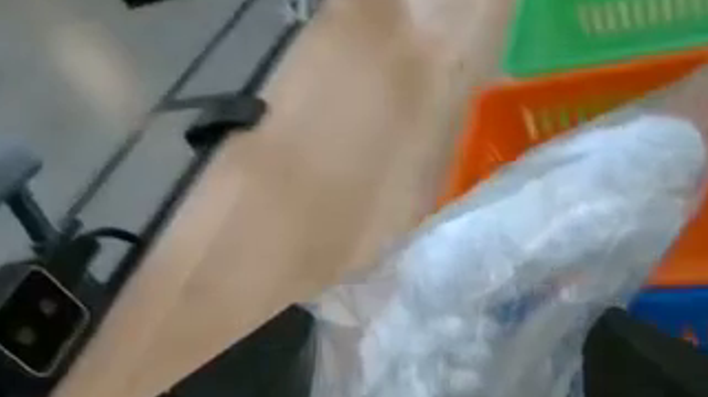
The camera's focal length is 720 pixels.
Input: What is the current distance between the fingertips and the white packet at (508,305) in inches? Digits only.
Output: 0.5
